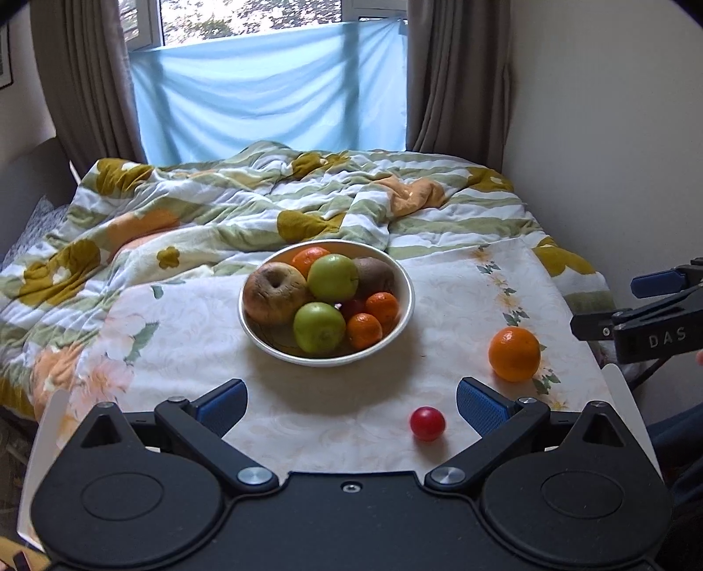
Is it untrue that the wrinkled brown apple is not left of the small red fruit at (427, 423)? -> Yes.
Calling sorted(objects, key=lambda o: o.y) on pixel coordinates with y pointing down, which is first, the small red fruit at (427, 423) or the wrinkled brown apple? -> The wrinkled brown apple.
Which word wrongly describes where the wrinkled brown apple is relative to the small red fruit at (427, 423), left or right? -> Right.
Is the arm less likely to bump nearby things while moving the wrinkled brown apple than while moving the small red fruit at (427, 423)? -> No.
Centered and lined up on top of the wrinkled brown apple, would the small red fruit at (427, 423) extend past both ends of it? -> No.
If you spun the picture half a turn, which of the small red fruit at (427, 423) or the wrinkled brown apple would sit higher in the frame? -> The small red fruit.
